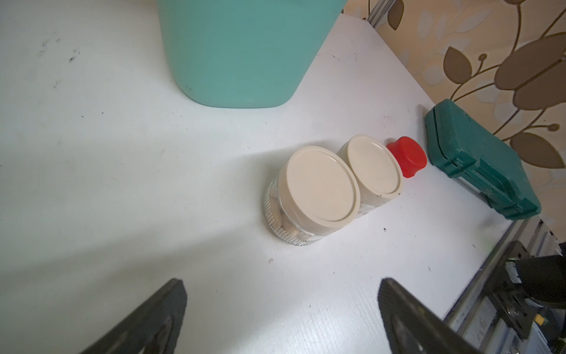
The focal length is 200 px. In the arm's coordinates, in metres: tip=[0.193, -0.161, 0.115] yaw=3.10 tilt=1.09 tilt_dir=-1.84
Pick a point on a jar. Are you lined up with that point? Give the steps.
Jar: at (311, 202)
Where the gripper would land if lowered straight down: (236, 299)
Offset right in the picture ≈ 0.041 m
Offset up in the picture ≈ 0.066 m
Picture right, in the arm's axes = (cos(yaw), sin(yaw)) = (cos(3.10), sin(3.10)) = (-0.999, 0.042)
Picture up, in the arm's axes = (-sin(yaw), cos(yaw)) = (-0.042, -0.999)
Move = offset right · picture right + offset up · picture up = 0.041 · (-0.999, 0.042) + 0.066 · (-0.042, -0.999) = (-0.044, -0.064) m
Target = tip + move = (0.193, -0.161) + (-0.044, -0.064) = (0.149, -0.225) m
Length of the move = √((-0.044)² + (-0.064)²) = 0.078 m
Lined up (within 0.02 m)? 0.078 ≥ 0.02, so no
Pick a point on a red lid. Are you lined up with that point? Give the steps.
Red lid: at (405, 149)
Where the gripper would land if lowered straight down: (236, 299)
Offset right in the picture ≈ 0.265 m
Offset up in the picture ≈ 0.217 m
Picture right, in the arm's axes = (cos(yaw), sin(yaw)) = (cos(3.10), sin(3.10)) = (-0.999, 0.042)
Picture up, in the arm's axes = (-sin(yaw), cos(yaw)) = (-0.042, -0.999)
Move = offset right · picture right + offset up · picture up = 0.265 · (-0.999, 0.042) + 0.217 · (-0.042, -0.999) = (-0.274, -0.206) m
Target = tip + move = (0.193, -0.161) + (-0.274, -0.206) = (-0.081, -0.367) m
Length of the move = √((-0.274)² + (-0.206)²) = 0.343 m
Lined up (within 0.02 m)? 0.343 ≥ 0.02, so no
